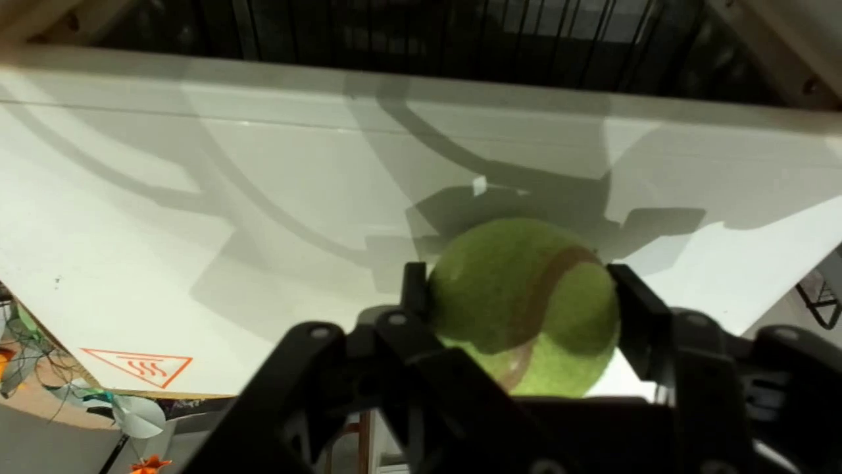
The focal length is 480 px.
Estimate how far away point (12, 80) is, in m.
0.137
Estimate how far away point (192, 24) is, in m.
0.235
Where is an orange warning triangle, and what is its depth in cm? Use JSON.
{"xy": [144, 368], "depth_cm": 25.7}
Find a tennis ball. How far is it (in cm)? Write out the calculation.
Pixel: (523, 309)
Opposite edges: (450, 242), (607, 364)
Size in the image = √((607 - 450)² + (364 - 242)²) = 199 px
Physical size ≈ 6.0 cm
Distance from the camera = focal length · physical size / size in the image = 480 · 6.0 / 199 = 14.5 cm
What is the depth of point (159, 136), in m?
0.149
